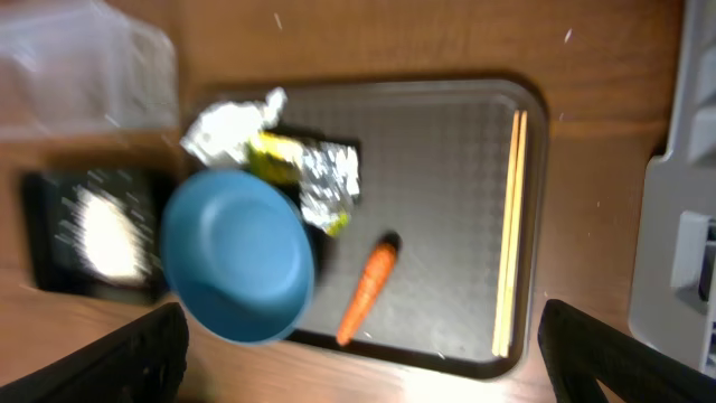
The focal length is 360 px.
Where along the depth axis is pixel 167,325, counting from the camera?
86mm
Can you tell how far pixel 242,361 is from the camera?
494mm
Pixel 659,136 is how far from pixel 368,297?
301mm
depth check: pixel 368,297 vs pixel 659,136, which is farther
pixel 368,297
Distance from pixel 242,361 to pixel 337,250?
223mm
